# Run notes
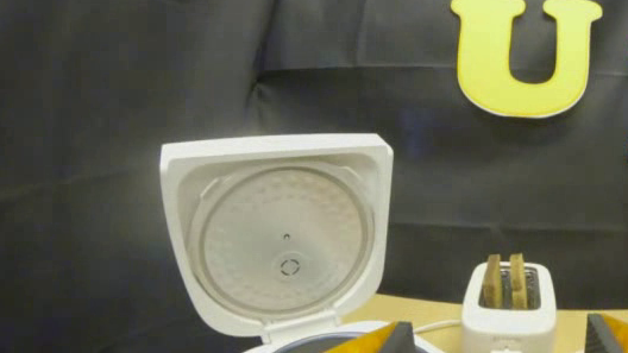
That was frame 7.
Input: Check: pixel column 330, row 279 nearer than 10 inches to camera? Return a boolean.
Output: false
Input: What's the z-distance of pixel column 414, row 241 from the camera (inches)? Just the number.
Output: 35.4
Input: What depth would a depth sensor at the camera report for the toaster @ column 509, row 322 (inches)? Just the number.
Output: 16.9
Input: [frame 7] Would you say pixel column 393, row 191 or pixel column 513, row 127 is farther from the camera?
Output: pixel column 393, row 191
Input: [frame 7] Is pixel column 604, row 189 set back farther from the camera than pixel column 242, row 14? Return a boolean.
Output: false
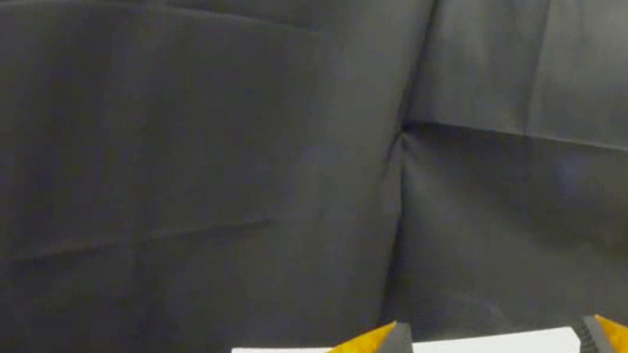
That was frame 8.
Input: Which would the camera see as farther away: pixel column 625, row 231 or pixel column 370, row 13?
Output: pixel column 370, row 13
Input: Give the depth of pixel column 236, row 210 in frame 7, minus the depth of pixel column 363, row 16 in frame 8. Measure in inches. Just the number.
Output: -12.6
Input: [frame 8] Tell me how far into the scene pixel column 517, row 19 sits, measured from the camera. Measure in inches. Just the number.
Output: 25.1
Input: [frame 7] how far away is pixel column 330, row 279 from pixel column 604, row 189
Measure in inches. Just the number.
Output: 25.5
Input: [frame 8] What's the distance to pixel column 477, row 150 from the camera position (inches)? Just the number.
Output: 27.9
